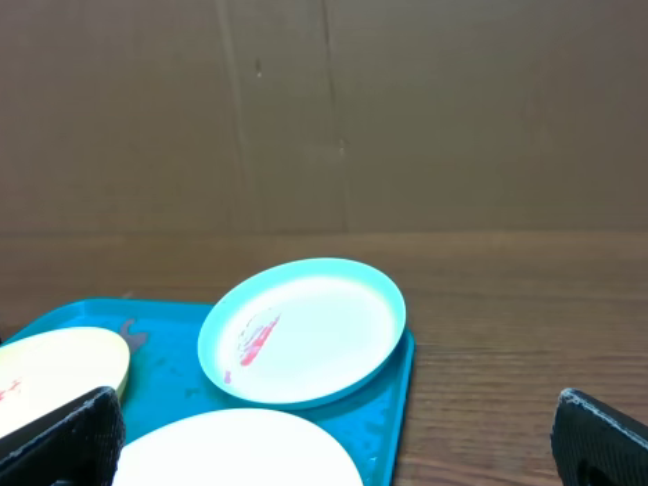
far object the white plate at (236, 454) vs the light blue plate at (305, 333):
The light blue plate
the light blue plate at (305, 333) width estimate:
0.18 m
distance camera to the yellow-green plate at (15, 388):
0.41 m
